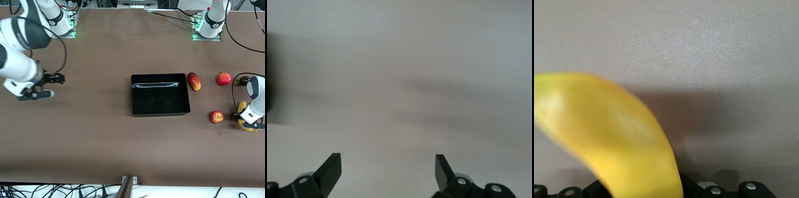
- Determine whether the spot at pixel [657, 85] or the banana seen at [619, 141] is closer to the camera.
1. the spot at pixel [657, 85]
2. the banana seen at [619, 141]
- 2. the banana seen at [619, 141]
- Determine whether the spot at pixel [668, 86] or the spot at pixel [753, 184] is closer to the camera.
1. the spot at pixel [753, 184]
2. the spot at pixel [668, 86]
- 1. the spot at pixel [753, 184]
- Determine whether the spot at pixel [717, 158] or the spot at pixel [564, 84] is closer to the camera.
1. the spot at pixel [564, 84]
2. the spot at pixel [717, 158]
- 1. the spot at pixel [564, 84]
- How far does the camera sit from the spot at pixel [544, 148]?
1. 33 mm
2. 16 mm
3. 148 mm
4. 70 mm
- 3. 148 mm
